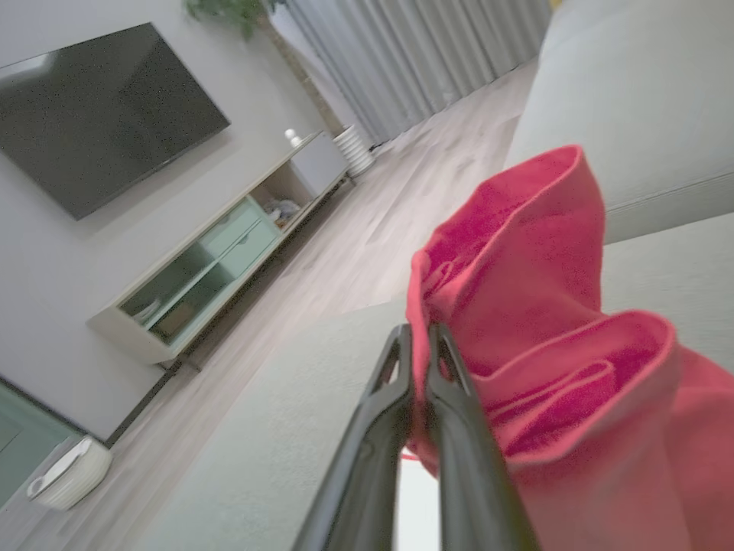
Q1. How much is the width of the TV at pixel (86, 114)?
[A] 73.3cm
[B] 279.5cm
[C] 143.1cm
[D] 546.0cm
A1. A

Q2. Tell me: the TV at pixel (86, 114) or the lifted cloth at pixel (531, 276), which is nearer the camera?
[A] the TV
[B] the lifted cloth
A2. B

